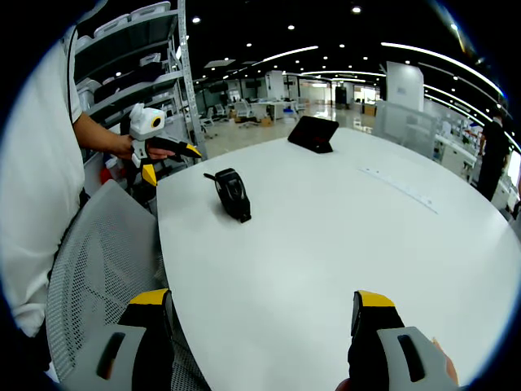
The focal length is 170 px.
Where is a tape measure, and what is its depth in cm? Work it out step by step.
Location: (232, 194)
Edges: (219, 172), (248, 219)
Apparent span = √((248 − 219)² + (219 − 172)²) = 55 px
Actual span ≈ 11.0 cm
Depth = focal length × actual span ÷ apparent span = 170 × 11.0 ÷ 55 = 34.0 cm
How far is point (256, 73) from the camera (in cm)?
468.7
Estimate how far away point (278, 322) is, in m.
0.178
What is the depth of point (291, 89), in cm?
486.7
